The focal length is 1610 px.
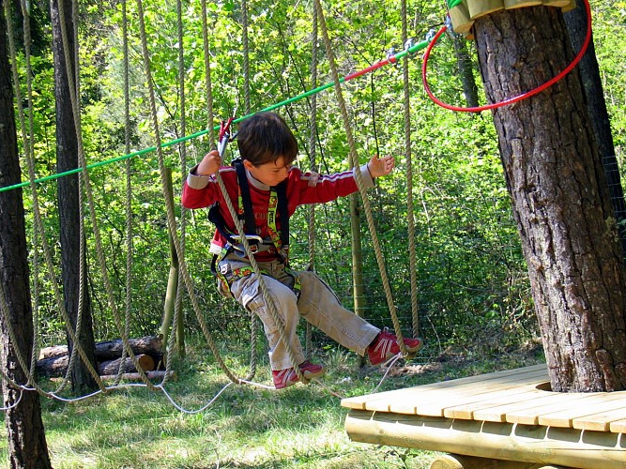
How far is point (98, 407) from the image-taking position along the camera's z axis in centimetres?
1144

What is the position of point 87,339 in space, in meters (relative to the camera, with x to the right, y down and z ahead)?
(-1.77, 0.82, 12.61)

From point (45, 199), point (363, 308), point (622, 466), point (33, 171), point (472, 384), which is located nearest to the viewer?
point (622, 466)

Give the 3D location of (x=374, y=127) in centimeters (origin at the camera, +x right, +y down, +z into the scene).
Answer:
(58, -102, 1531)

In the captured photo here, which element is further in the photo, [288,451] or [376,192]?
[376,192]

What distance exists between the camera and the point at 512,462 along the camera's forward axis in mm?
5004

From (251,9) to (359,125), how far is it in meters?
1.83

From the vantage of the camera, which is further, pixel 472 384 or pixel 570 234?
pixel 472 384

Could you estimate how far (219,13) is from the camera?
53.9 ft

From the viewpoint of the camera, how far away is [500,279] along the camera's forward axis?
12.3 metres

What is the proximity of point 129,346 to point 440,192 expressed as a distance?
740cm

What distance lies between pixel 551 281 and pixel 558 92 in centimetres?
58

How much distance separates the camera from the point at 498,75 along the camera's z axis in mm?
4894

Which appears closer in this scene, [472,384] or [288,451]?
[472,384]

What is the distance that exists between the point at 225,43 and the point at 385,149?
2.37m

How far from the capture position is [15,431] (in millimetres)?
8336

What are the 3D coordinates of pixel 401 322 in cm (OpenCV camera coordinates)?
(67, 66, 1215)

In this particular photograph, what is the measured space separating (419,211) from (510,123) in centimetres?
912

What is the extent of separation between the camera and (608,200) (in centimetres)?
496

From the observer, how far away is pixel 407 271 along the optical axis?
12375mm

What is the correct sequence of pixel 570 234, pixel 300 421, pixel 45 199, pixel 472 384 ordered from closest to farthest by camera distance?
pixel 570 234 < pixel 472 384 < pixel 300 421 < pixel 45 199

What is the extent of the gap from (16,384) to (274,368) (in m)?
3.35

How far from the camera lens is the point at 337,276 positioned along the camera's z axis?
12531 millimetres
